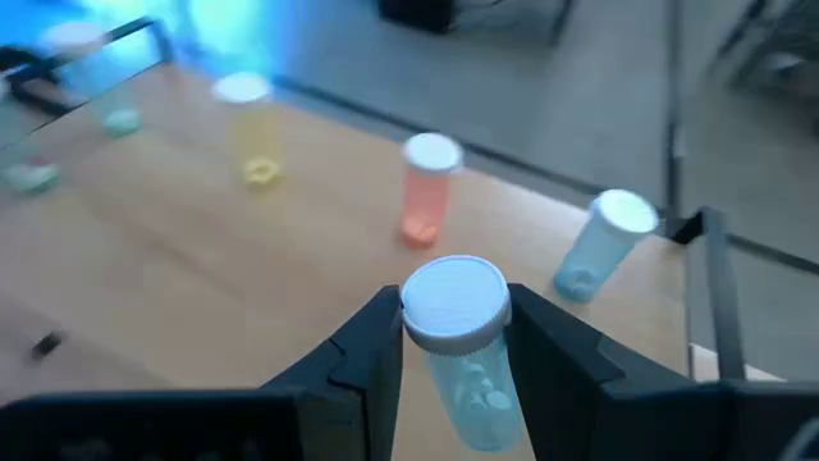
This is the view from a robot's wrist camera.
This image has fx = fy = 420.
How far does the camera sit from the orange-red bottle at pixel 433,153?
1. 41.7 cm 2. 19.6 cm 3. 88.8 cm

2.

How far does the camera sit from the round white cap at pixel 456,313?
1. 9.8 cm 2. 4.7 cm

1.

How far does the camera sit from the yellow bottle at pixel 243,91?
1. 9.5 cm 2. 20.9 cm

2.

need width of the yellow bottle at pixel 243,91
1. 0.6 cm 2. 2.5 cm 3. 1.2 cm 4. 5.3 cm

2.

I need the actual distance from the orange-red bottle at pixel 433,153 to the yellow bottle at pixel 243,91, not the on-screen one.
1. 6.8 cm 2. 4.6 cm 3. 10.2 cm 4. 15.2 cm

3.

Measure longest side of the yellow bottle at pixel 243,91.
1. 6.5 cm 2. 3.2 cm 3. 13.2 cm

1.

